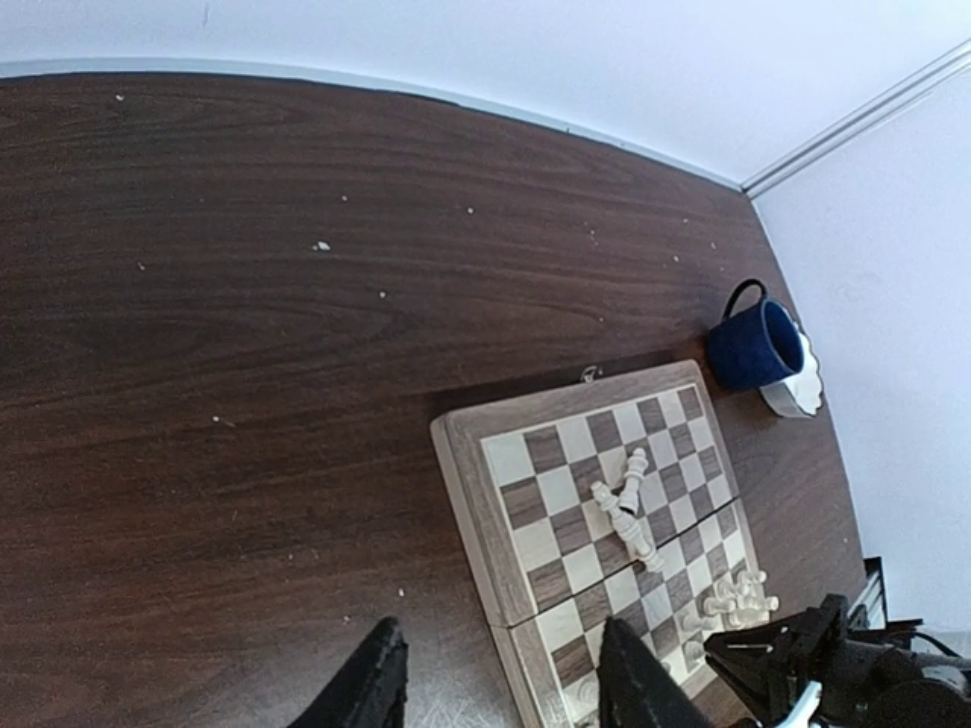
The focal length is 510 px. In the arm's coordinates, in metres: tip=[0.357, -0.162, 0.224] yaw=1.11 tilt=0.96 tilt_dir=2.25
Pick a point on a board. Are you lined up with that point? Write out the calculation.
Board: at (521, 458)
Where the gripper would land if it went straight down: (311, 598)
Error right in the image ≈ 0.125 m
Error up in the image ≈ 0.099 m
Image right, in the arm's axes = (cos(yaw), sin(yaw)) = (cos(1.11), sin(1.11)) = (0.445, 0.896)
Image up, in the arm's axes = (-sin(yaw), cos(yaw)) = (-0.896, 0.445)
Move = error right · image right + error up · image up = 0.125 · (0.445, 0.896) + 0.099 · (-0.896, 0.445) = (-0.033, 0.156) m
Target = tip + move = (0.357, -0.162) + (-0.033, 0.156) = (0.324, -0.006) m
Distance to move = √((-0.033)² + 0.156²) = 0.159 m
Lined up (within 0.02 m)? 0.159 ≥ 0.02, so no
